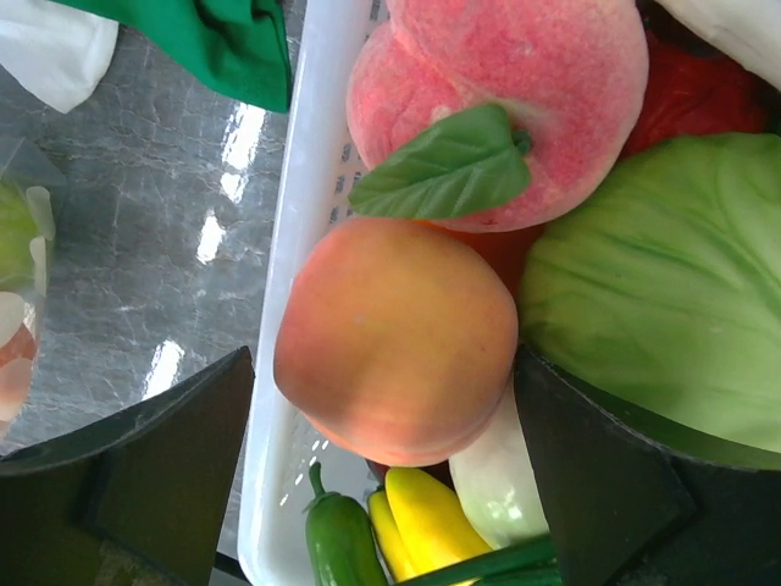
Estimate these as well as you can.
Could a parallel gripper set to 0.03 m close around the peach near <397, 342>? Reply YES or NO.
NO
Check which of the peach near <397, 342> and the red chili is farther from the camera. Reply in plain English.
The red chili is the farther one.
